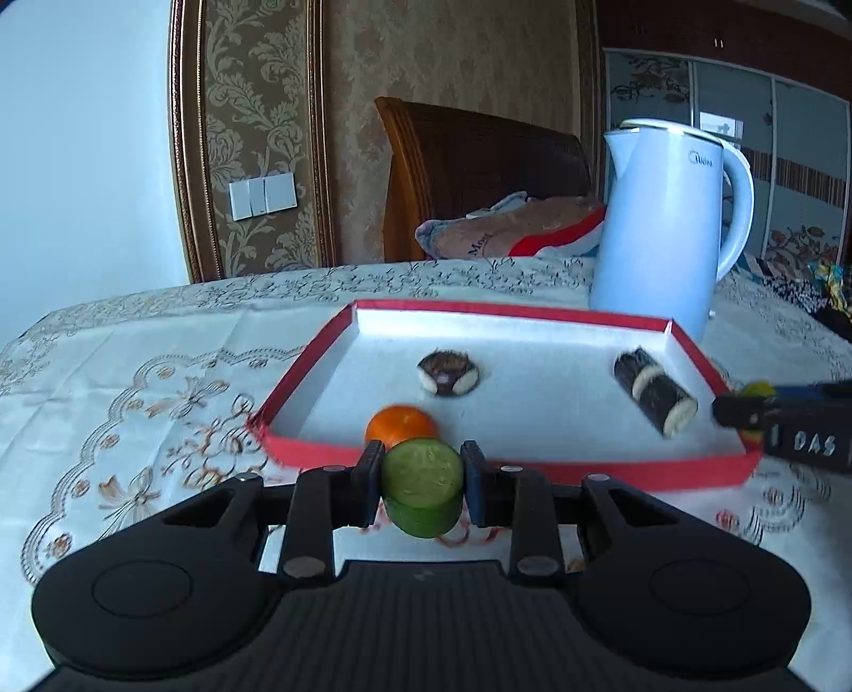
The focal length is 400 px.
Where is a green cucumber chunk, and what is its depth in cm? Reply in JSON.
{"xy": [423, 487], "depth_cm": 12.4}
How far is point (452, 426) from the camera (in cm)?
26.7
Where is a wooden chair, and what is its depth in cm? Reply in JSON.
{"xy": [478, 171], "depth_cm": 134.6}
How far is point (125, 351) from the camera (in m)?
0.37
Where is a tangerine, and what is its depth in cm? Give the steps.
Position in the image: (400, 425)
Edge pixels: (365, 432), (433, 418)
Span in the image = √((433 − 365)² + (432 − 418)²) = 69 px
True span ≈ 4.0 cm
Depth = focal length × true span / span in the image = 400 × 4.0 / 69 = 23.2 cm
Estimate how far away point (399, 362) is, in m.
0.34
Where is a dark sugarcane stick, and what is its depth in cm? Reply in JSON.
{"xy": [654, 397], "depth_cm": 24.5}
